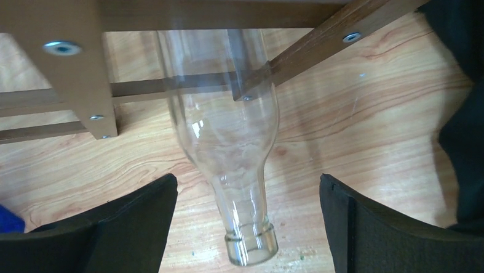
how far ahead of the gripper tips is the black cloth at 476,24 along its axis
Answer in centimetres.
6.4 cm
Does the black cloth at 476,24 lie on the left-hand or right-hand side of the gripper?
right
